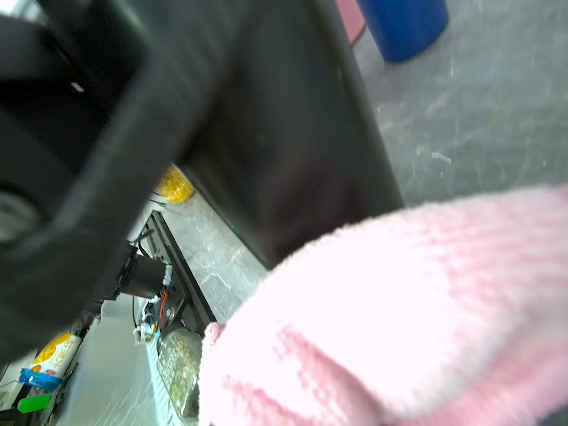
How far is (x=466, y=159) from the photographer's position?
187 millimetres

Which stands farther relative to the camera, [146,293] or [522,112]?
[146,293]

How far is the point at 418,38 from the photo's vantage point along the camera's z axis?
243mm

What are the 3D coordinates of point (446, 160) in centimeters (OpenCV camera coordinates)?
(12.7, -3.8, 19.6)

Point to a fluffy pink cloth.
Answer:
(415, 313)

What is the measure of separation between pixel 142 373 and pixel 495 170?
0.489 metres

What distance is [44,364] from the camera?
565 millimetres

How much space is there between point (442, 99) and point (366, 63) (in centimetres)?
12.3

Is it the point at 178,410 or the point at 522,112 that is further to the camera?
the point at 178,410

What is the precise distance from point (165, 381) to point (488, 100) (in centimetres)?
37.8

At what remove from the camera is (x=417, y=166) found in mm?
209

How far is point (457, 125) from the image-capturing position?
201 millimetres

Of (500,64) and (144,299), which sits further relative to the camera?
(144,299)

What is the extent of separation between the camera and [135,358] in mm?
395

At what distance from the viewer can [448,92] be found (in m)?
0.217

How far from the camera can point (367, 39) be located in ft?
1.057

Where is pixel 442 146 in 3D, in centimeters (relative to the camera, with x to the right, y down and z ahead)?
(12.8, -5.0, 20.2)

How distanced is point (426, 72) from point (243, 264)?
27.9 centimetres
